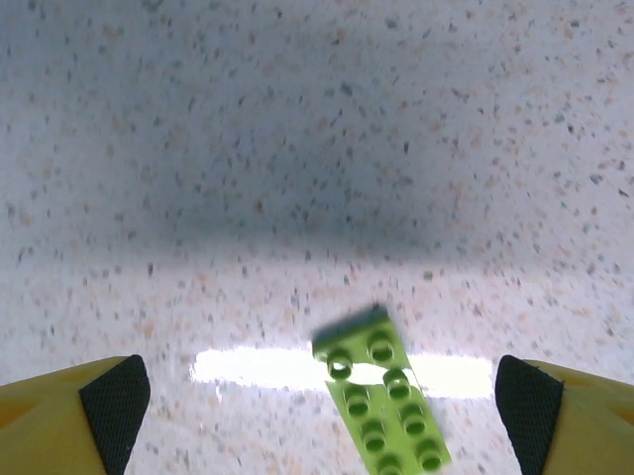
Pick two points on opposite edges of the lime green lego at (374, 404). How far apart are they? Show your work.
Real size: about 3.1 cm
Edges: (344, 418), (418, 384)
Size in pixels = sqrt((418 - 344)^2 + (418 - 384)^2) = 81 px
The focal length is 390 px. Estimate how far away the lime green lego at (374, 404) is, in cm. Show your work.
Distance from the camera = focal length * real size / size in pixels = 390 * 3.1 / 81 = 14.9 cm
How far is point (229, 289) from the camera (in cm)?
14.5
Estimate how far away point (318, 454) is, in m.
0.157
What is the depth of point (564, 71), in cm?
13.4
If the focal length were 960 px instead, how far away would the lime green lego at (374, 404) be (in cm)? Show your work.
Distance from the camera = focal length * real size / size in pixels = 960 * 3.1 / 81 = 36.7 cm
